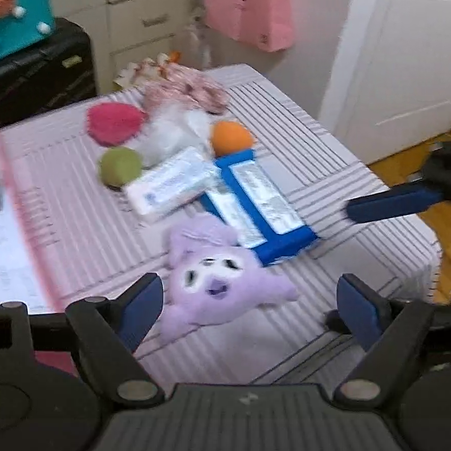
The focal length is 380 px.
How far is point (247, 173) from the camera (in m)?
0.38
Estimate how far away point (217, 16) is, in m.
1.07
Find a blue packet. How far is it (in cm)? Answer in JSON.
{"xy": [246, 200], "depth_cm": 36.3}
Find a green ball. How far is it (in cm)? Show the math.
Pixel: (121, 165)
Opposite edges: (120, 146), (120, 188)
Apparent size = 188 - 146 = 42 px
Actual size ≈ 4.1 cm
Distance = focal length · actual size / apparent size = 380 · 4.1 / 42 = 37.1 cm
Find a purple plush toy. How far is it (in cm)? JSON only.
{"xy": [217, 280], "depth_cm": 28.0}
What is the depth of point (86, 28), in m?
1.05
